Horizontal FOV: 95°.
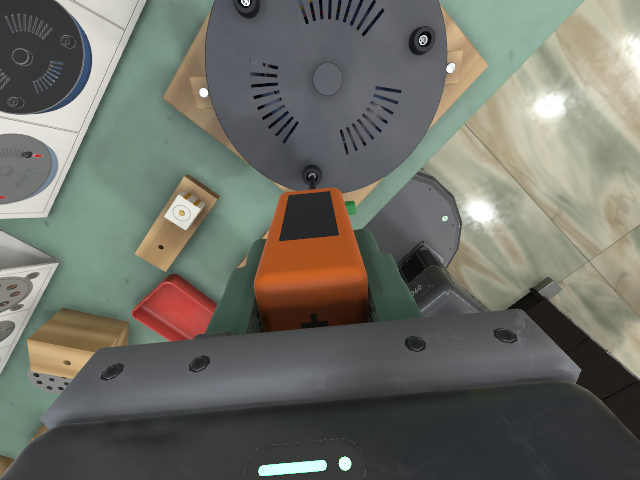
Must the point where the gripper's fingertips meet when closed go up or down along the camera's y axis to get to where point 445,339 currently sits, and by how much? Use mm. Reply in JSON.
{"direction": "down", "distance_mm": 18}

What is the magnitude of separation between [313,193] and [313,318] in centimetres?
9.4

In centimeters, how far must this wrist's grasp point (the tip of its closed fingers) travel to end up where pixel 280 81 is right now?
19.8

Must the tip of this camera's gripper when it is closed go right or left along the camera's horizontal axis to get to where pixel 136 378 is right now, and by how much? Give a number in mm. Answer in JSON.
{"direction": "left", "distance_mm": 38}

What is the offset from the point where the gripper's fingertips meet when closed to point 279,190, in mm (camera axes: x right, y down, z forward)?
(-53, -74, 248)

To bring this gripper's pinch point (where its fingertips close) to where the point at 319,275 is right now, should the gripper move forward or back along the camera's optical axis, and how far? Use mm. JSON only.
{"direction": "back", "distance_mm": 61}

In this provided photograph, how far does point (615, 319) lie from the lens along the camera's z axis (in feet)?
5.39

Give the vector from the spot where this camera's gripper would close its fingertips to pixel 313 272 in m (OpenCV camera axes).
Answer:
(0.001, 0.006, -0.060)

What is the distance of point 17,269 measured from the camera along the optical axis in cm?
40.3

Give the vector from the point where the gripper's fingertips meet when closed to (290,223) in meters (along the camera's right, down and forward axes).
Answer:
(-0.011, -0.013, -0.020)

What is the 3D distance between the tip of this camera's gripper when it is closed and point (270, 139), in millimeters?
184

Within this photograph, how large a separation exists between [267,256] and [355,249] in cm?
3.5

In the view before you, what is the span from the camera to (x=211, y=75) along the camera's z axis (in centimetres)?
27.7

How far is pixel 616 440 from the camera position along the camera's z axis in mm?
46

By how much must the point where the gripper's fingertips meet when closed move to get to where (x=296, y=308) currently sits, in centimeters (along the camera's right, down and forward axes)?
(-0.5, 1.9, -5.7)

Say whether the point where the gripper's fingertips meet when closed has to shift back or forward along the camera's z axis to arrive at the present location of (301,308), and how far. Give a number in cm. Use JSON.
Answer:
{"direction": "back", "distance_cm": 5.7}

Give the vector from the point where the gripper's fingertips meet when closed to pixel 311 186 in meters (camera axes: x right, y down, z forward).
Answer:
(-0.004, -0.053, 0.098)

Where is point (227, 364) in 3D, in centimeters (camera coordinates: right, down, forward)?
(-2.1, 2.9, 6.8)

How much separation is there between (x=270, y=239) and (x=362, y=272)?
0.155 ft

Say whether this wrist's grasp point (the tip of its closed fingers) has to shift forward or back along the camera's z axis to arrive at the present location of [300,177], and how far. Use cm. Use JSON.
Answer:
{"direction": "forward", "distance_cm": 15.9}
